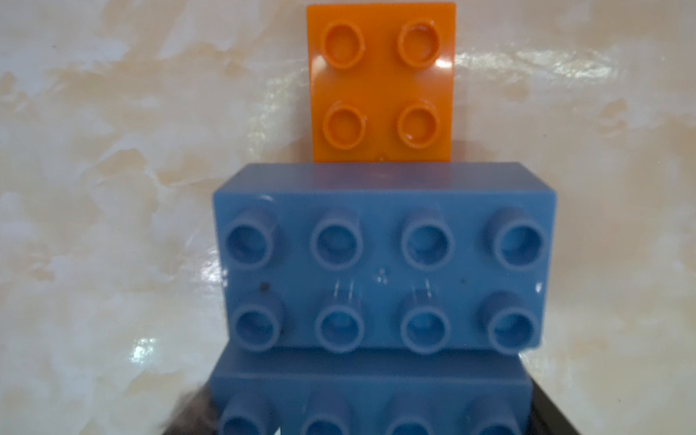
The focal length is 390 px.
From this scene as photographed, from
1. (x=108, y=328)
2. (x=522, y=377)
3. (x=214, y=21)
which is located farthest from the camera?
(x=108, y=328)

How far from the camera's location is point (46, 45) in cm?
10.4

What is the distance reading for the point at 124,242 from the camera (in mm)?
122

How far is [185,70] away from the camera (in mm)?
104

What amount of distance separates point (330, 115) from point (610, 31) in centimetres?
7.7

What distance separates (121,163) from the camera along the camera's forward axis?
113 millimetres

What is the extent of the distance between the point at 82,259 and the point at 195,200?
0.041 m

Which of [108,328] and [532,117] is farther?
[108,328]

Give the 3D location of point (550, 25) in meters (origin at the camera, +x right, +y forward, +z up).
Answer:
(0.053, 0.095, 0.047)

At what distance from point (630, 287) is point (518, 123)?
0.198 ft

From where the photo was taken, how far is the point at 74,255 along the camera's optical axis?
124 mm

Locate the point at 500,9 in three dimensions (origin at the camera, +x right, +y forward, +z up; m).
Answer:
(0.039, 0.094, 0.050)

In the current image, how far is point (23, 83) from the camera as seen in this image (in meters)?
0.107

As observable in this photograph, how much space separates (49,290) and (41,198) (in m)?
0.028

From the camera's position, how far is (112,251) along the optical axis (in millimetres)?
123

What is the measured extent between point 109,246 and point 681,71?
169 mm

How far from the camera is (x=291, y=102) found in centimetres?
10.5

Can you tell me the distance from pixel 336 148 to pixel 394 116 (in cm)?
1.5

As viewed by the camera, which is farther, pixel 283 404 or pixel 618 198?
pixel 618 198

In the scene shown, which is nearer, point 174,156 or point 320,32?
point 320,32

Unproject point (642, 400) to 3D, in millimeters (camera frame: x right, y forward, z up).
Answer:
(97, 131, -55)

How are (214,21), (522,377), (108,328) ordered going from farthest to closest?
(108,328) → (214,21) → (522,377)

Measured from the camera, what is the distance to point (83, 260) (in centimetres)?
12.4
